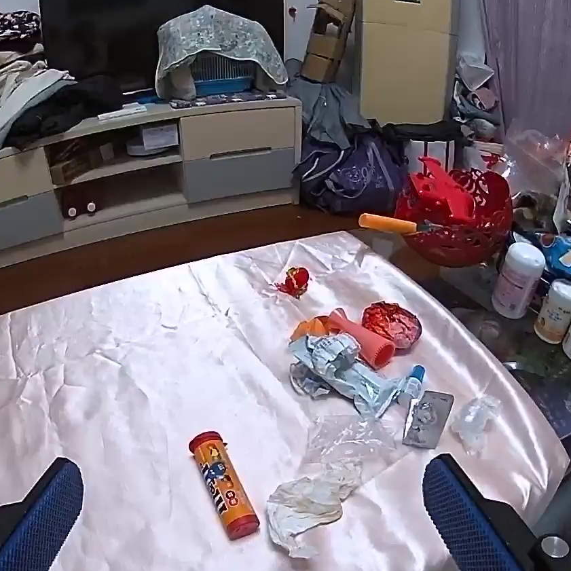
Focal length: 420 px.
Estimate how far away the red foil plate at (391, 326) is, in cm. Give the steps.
Physical size ≈ 7.2 cm
Edge pixels: (369, 305), (416, 342)
Size in the image = √((416 - 369)² + (342 - 305)²) = 60 px
Distance from the camera = focal length · physical size / size in the image = 420 · 7.2 / 60 = 50.4 cm
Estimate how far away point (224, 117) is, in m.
1.416
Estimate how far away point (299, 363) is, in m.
0.473
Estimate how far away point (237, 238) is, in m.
1.535
